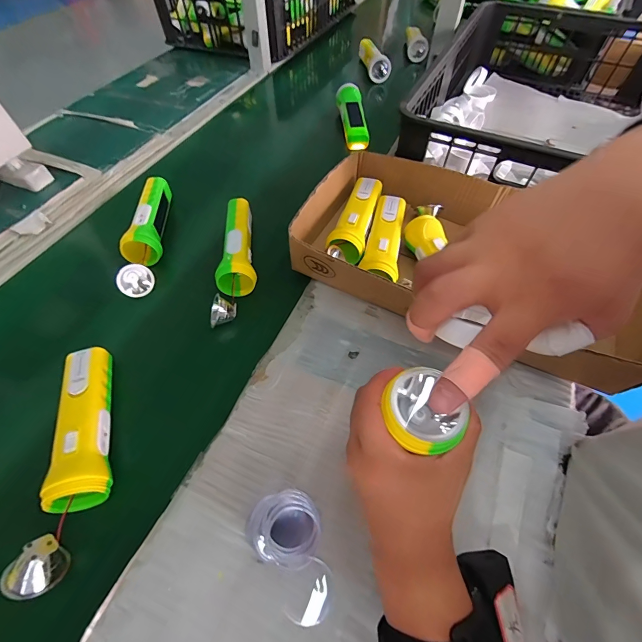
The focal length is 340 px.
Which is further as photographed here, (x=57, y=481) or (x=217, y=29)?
(x=217, y=29)

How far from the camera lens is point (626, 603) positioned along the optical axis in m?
0.20

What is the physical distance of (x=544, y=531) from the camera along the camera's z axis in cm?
29.6

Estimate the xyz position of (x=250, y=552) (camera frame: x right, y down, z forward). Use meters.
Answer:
(-0.061, 0.199, 0.290)

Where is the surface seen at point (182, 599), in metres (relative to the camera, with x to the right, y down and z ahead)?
(-0.111, 0.225, 0.272)

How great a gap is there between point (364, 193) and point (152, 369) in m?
0.37

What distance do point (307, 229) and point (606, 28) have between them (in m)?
0.81

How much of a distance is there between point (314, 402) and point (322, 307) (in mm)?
129

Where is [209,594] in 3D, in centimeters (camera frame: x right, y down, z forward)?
(-9.1, 22.2, 27.4)

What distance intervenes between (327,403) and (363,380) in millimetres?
49

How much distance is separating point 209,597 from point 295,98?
3.756 ft

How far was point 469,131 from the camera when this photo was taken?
1.403ft

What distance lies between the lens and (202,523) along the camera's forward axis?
30.2cm

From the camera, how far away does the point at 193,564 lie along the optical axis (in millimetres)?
284

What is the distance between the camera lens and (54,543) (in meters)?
0.28

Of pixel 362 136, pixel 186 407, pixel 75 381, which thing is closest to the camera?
pixel 75 381

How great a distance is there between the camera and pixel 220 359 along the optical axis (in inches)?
17.42

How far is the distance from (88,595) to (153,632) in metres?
0.09

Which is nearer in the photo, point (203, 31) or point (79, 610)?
point (79, 610)

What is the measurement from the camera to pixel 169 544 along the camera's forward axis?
0.960 feet

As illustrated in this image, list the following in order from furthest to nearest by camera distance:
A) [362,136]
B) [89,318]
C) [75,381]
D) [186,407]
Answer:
[89,318] → [362,136] → [186,407] → [75,381]

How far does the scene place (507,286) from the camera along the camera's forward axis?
168 millimetres

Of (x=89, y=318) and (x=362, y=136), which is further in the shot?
(x=89, y=318)
